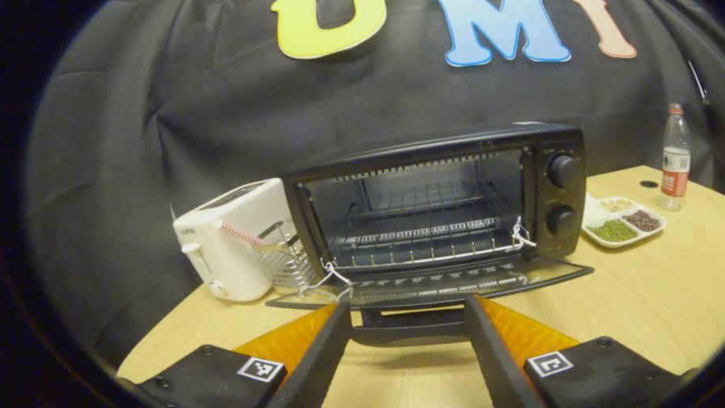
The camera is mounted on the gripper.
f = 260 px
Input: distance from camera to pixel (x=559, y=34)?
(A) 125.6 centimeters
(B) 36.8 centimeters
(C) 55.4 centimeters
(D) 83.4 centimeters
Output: B
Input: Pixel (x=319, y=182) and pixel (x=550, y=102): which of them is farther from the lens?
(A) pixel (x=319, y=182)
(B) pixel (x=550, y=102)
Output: B
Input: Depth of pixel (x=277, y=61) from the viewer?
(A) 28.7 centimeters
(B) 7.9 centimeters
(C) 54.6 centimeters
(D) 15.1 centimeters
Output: C
